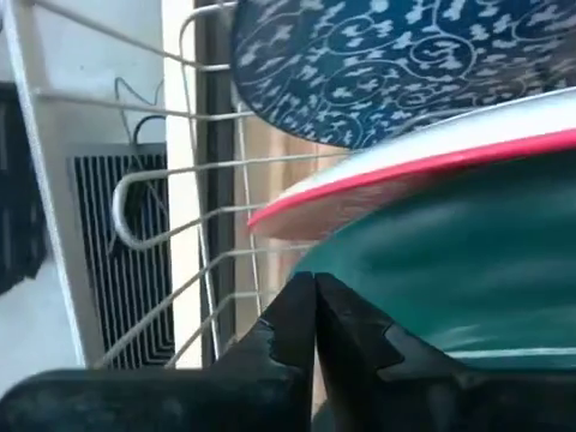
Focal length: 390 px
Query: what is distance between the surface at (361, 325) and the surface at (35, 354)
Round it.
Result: 1.42m
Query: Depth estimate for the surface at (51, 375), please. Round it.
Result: 0.03m
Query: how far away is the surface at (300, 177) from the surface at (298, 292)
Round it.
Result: 0.16m
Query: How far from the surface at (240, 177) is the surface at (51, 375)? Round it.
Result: 0.21m
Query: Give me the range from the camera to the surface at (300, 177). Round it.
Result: 0.24m
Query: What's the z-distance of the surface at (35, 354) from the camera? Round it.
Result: 1.17m
